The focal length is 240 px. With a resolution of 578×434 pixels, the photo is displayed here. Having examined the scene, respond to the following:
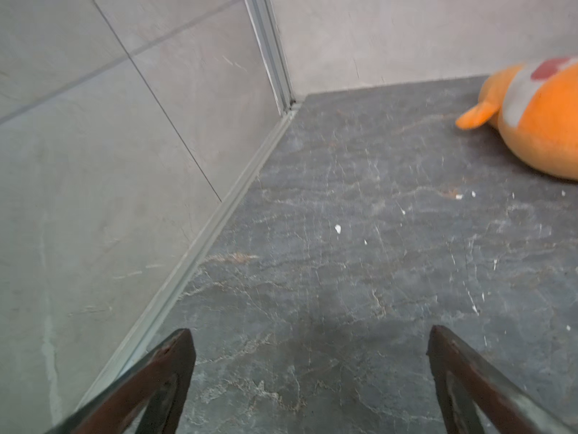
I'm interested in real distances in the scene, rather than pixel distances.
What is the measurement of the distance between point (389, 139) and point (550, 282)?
224mm

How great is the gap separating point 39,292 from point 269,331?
20.8 centimetres

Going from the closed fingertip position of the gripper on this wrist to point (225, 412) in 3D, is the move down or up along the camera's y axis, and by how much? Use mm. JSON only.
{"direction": "down", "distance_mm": 87}

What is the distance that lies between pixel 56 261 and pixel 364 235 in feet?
0.958

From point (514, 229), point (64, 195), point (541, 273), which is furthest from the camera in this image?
point (64, 195)

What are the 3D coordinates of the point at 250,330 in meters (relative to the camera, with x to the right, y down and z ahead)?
(-0.033, 0.093, 0.221)

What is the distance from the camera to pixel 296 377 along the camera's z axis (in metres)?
0.187

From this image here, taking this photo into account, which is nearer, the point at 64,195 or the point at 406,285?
the point at 406,285

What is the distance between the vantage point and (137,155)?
11.66 inches

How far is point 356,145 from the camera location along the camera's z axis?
339 millimetres

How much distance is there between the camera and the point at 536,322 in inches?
6.17

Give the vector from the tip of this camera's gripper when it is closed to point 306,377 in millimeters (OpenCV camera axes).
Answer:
(5, 65, 88)

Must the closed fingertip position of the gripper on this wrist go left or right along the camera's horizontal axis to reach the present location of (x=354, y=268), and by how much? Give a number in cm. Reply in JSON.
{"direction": "right", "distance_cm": 5.4}

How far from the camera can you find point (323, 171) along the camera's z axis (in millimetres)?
326

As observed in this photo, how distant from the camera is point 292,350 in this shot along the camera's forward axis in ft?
0.653

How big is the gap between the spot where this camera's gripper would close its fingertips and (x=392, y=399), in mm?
110

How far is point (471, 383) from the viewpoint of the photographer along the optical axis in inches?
2.54

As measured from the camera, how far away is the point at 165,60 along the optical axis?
31.0cm

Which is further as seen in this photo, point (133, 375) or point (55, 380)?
point (55, 380)

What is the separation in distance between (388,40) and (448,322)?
437 millimetres

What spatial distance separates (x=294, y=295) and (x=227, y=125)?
0.302 metres

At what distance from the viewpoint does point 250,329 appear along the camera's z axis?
0.222 metres

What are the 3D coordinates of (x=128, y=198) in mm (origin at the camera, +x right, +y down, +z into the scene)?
(-181, -21, 294)

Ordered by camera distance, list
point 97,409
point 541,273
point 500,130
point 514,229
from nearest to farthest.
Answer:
1. point 97,409
2. point 541,273
3. point 514,229
4. point 500,130

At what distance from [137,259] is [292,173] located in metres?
0.217

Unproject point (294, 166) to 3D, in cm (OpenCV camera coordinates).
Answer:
(1.0, -7.0, 35.3)
